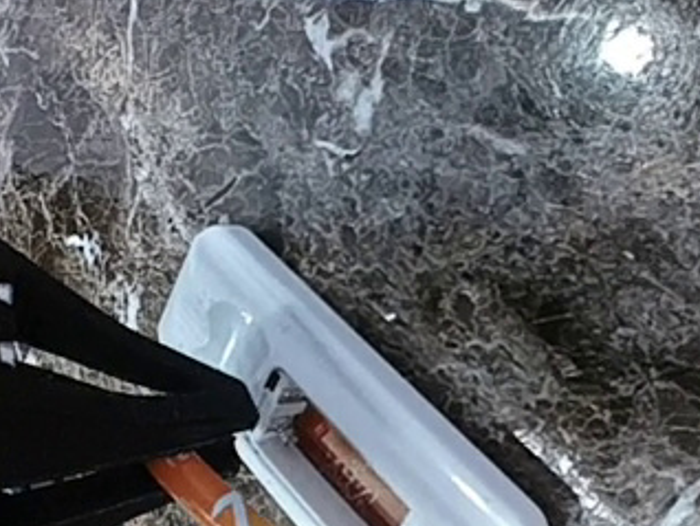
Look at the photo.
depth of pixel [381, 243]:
0.192 meters
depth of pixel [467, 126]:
0.177 meters
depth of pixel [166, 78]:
0.260 meters
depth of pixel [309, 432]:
0.195 meters
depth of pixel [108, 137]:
0.284 meters
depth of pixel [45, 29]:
0.332 meters
